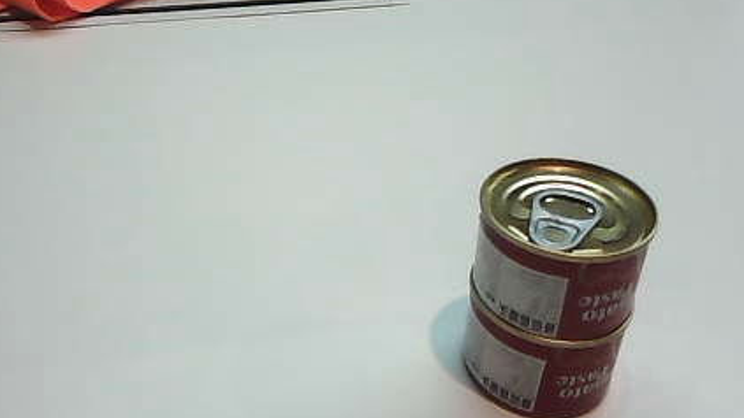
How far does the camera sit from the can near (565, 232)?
24.4 cm
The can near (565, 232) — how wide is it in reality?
4.8 cm
